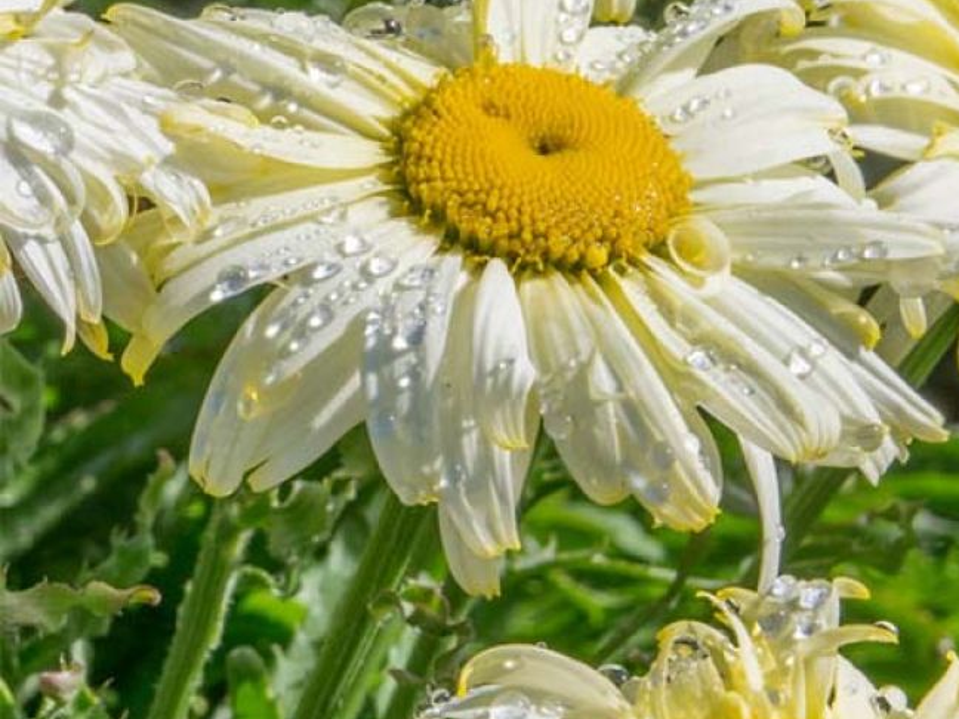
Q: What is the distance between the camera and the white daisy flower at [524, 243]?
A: 12.5 in
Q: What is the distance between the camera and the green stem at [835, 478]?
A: 14.3 in
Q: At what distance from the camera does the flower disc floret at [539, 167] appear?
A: 12.6 in
